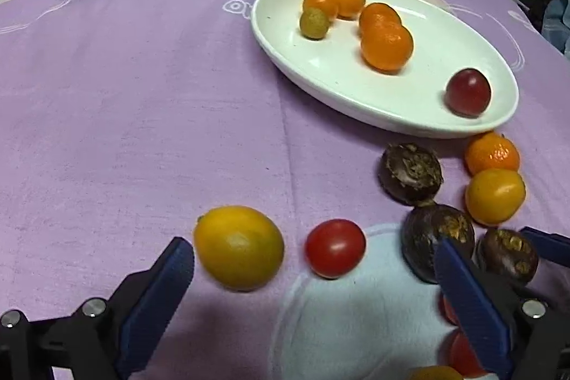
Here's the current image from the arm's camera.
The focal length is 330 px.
Suppose this photo were printed on window glass so it reads correctly from indoors. Seen from indoors, is the dark brown fruit at (410,170) to the left or right of the small yellow fruit at (239,243)?
A. right
B. left
A. right
Which side edge of the image is the small yellow fruit at (239,243) not nearer to than the dark brown fruit at (410,170), right or left?
A. left
B. right
B. right
In a depth image where larger numbers mean farther from the camera, which would have the larger value, the red fruit at (467,94) or the small yellow fruit at (239,243)?
A. the red fruit
B. the small yellow fruit
A. the red fruit
If a depth image from this camera shows near things brighter, would the small yellow fruit at (239,243) appear darker than the red fruit at (467,94)?
A. no
B. yes
A. no
